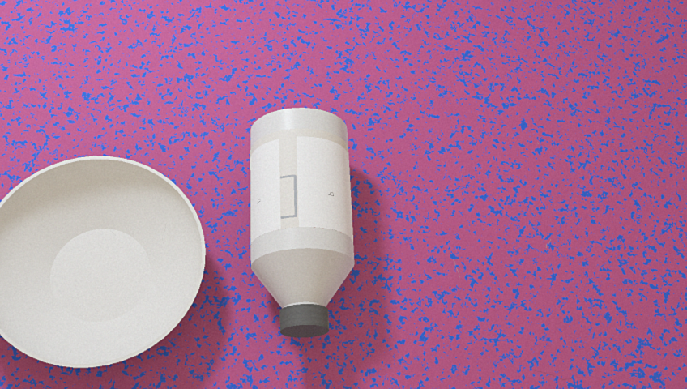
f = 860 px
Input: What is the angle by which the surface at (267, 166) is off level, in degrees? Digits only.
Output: 43
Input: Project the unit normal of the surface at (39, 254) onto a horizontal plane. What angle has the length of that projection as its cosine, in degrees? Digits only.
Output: 58
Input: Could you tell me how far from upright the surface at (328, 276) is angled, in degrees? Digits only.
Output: 39
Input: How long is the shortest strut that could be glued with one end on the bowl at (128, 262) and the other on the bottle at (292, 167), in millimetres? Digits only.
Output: 28
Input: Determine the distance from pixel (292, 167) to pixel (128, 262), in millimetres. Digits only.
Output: 129
